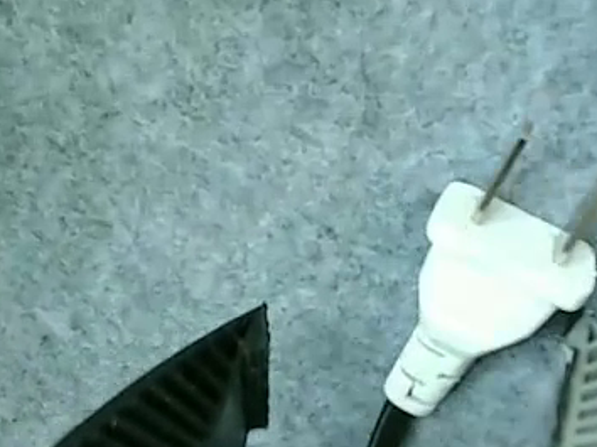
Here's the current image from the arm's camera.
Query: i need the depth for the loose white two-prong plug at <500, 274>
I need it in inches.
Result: approximately 4.4 inches
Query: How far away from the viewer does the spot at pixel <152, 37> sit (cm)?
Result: approximately 12.2 centimeters
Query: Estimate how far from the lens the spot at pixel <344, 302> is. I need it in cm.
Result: approximately 12.8 centimeters
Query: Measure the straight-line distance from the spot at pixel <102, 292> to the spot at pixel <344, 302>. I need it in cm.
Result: approximately 4.7 centimeters
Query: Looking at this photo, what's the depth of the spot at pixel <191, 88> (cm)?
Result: approximately 12.3 centimeters
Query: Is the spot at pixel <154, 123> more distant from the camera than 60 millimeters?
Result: yep
